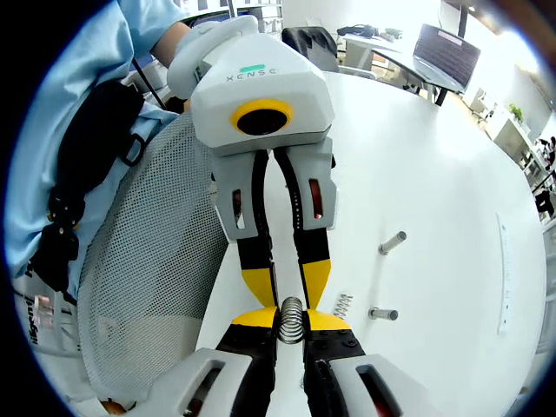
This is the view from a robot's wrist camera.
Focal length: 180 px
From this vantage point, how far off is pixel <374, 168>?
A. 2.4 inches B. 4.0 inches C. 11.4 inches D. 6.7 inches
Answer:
C
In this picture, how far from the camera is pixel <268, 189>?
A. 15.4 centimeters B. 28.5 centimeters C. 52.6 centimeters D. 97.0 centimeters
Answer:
B
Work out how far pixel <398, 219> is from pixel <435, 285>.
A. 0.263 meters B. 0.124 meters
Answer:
B
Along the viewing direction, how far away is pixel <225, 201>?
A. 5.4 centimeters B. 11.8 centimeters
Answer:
B
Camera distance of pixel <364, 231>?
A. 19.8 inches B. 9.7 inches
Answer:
B
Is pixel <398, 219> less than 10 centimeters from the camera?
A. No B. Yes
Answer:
A
